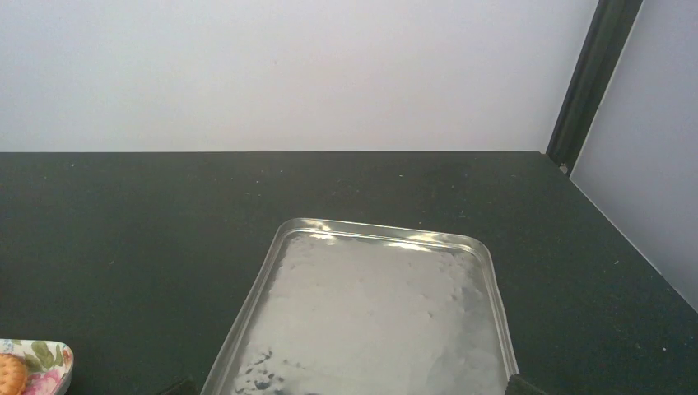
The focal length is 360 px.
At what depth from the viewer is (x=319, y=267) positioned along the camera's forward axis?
0.296 metres

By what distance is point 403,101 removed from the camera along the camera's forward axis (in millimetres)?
454

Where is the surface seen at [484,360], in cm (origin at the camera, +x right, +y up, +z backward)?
(8.9, -10.4, -22.6)

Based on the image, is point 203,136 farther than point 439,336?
Yes

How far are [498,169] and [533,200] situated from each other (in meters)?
0.069

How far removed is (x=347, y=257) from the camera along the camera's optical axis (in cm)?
30.8

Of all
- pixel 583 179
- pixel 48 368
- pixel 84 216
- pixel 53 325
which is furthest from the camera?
pixel 583 179

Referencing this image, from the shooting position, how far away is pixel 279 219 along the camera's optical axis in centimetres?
35.8

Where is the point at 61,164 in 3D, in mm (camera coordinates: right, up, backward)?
(-366, 43, -455)

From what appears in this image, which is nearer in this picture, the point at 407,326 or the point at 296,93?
the point at 407,326

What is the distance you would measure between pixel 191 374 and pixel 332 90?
1.127 feet

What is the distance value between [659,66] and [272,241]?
0.401 metres

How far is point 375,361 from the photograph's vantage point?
0.745 ft

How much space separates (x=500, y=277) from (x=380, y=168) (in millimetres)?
201

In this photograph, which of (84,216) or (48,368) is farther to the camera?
(84,216)

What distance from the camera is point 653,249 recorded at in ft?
1.120

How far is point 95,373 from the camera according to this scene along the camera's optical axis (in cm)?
22.5

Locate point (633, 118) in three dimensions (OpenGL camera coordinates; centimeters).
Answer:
(29.9, 8.3, -36.5)

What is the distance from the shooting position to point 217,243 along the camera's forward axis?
1.077 feet

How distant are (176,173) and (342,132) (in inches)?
8.54

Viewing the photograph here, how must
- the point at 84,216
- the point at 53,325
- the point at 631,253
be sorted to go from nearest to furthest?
the point at 53,325
the point at 631,253
the point at 84,216

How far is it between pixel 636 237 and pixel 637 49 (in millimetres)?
192

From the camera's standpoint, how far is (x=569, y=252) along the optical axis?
315mm
